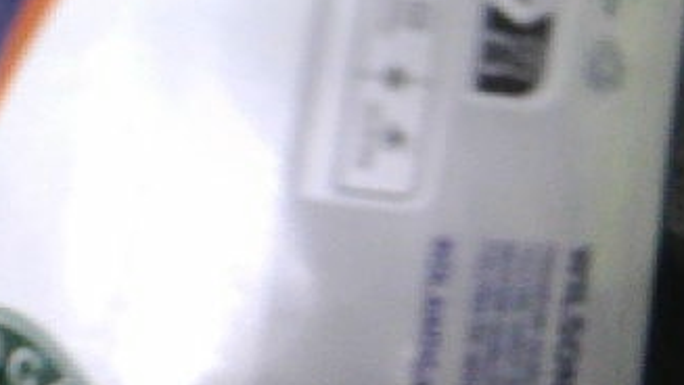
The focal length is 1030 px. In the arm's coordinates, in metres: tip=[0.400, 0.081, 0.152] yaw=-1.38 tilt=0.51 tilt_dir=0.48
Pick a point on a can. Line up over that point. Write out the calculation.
Can: pixel (344, 86)
Spot straight below the gripper: (297, 325)
Error right in the image ≈ 0.012 m
Error up in the image ≈ 0.023 m
Image right, in the arm's axes = (cos(yaw), sin(yaw)) = (cos(-1.38), sin(-1.38)) = (0.190, -0.982)
Image up, in the arm's axes = (-sin(yaw), cos(yaw)) = (0.982, 0.190)
Move = error right × image right + error up × image up = 0.012 × (0.190, -0.982) + 0.023 × (0.982, 0.190) = (0.025, -0.007) m
Goal = tip + move = (0.400, 0.081) + (0.025, -0.007) = (0.425, 0.074) m
Distance to move = √(0.025² + (-0.007)²) = 0.026 m
Lined up before moving (within 0.02 m)? 0.026 ≥ 0.02, so no
